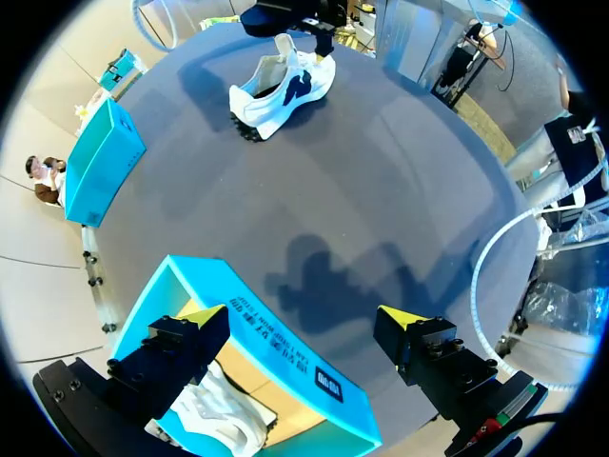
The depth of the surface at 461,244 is 30.4 cm.
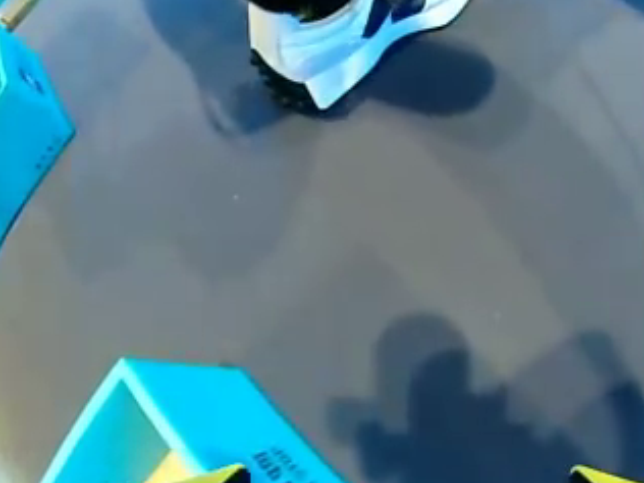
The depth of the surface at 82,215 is 45.5 cm.
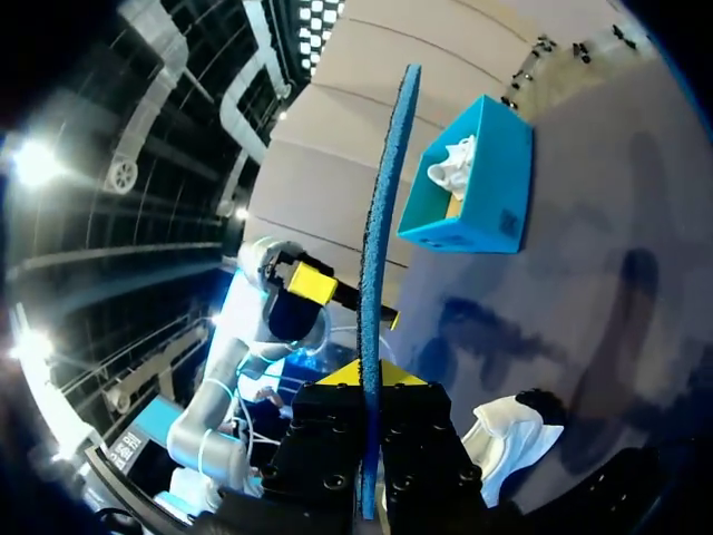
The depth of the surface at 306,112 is 159.1 cm.
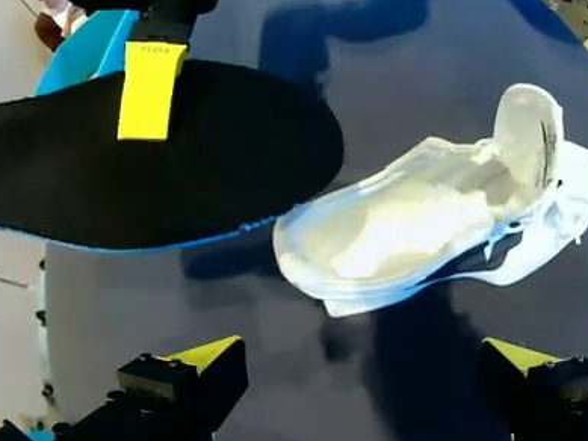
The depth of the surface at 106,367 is 35.8 cm.
